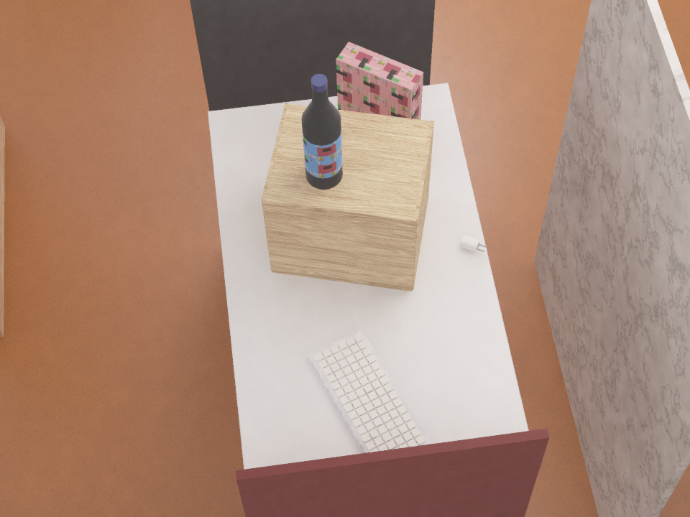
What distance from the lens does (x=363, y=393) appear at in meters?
2.576

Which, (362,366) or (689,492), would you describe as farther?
(689,492)

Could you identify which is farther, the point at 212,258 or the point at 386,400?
the point at 212,258

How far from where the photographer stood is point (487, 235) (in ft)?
12.809

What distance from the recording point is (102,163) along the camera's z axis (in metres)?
4.075

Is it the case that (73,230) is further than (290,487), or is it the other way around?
(73,230)

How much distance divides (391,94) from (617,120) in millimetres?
515

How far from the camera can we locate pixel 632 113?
2.655 metres

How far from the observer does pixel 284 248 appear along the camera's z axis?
8.713 ft

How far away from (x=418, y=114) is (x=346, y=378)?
629 mm

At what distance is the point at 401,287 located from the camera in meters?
2.713

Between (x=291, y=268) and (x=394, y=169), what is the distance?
351mm

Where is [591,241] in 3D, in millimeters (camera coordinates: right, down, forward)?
(622, -43, 3130)

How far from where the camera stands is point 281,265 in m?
2.718

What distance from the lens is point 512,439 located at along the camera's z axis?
2.397m

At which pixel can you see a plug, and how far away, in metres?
(471, 243), 2.755 metres

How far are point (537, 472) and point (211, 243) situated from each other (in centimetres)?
165.4

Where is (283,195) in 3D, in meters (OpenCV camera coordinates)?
(-0.125, -0.128, 2.514)
